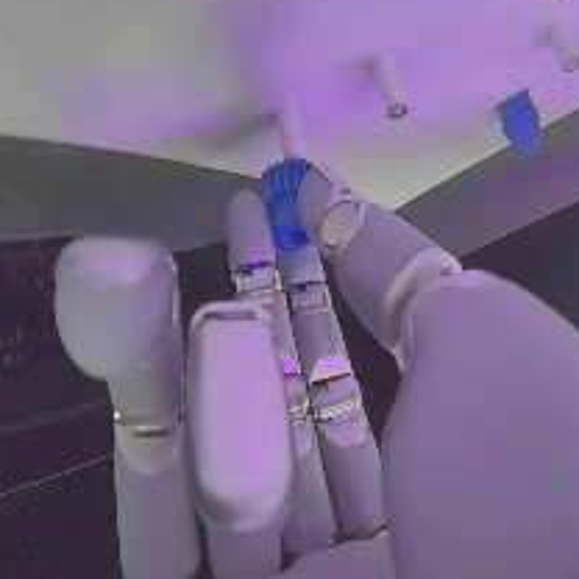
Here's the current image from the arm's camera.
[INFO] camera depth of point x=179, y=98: 119 mm.
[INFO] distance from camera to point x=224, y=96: 124 mm.
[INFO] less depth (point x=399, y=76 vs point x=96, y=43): Point x=96, y=43.
